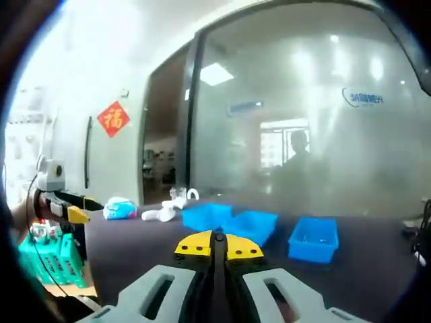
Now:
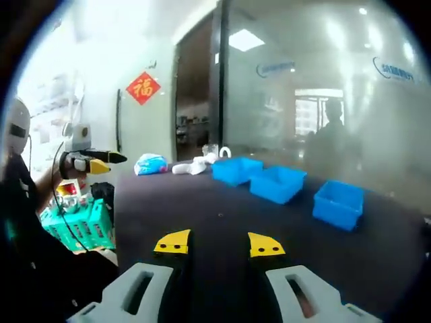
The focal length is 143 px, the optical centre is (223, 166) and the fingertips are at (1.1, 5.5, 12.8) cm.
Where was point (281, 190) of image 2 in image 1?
[254, 236]
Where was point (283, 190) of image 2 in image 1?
[256, 237]
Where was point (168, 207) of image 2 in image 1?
[143, 261]
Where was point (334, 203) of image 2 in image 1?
[309, 243]
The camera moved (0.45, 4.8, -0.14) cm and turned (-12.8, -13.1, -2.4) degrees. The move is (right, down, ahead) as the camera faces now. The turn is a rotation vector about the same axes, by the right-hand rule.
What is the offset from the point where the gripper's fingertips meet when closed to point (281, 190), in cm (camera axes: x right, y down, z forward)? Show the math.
In image 1: (254, 236)
Lens distortion: too large to triangulate
Estimated depth ≈ 31.6 cm
Right of the camera ≈ 13.7 cm
Down from the camera ≈ 5.6 cm
Offset = (right, down, depth) − fingertips = (13.7, 5.6, 31.6) − (1.1, 5.5, 12.8) = (12.6, 0.1, 18.8) cm
Between the fingers? no
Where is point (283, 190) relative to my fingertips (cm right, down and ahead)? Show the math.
In image 1: (256, 237)
Lens distortion: too large to triangulate
Estimated depth ≈ 31.3 cm
Right of the camera ≈ 14.1 cm
Down from the camera ≈ 5.7 cm
Offset = (right, down, depth) − fingertips = (14.1, 5.7, 31.3) − (1.1, 5.5, 12.8) = (13.0, 0.2, 18.5) cm
Between the fingers? no
